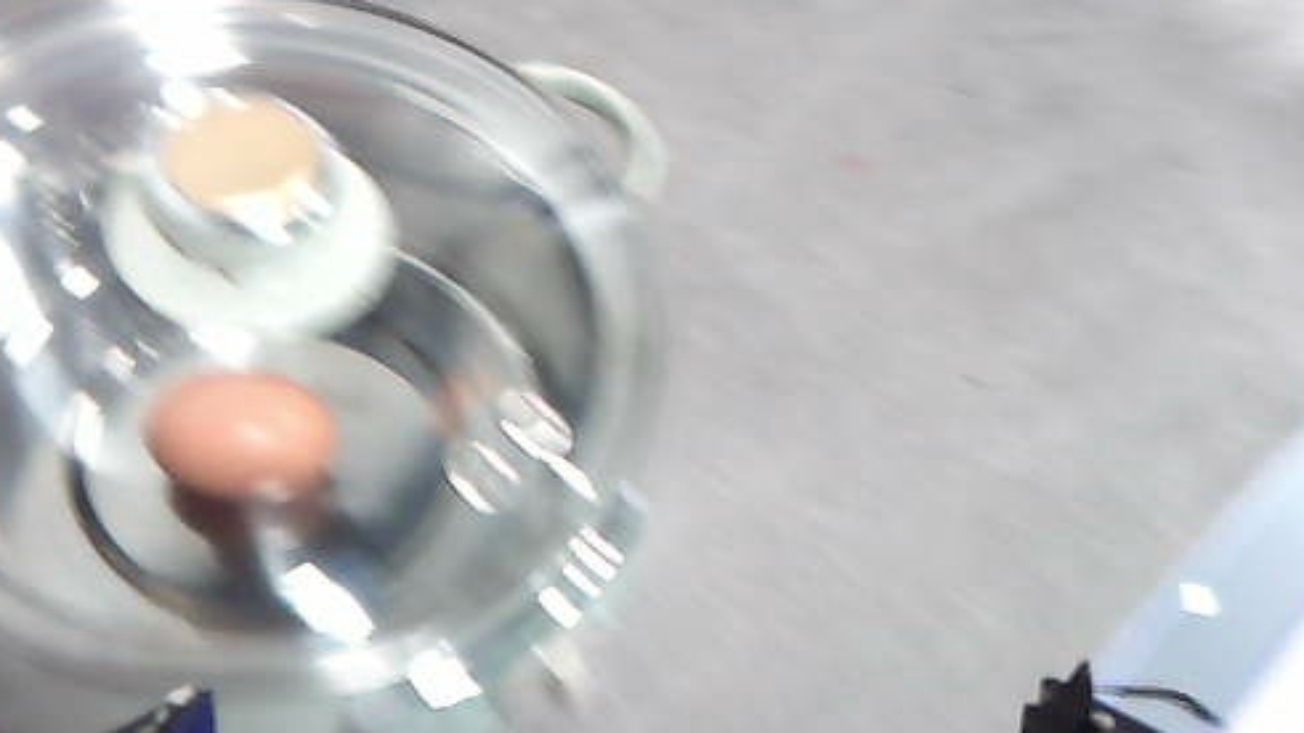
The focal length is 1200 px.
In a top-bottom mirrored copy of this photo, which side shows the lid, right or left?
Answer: Left
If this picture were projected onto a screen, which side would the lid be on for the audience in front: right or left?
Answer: Left
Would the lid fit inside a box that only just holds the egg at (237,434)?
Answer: No
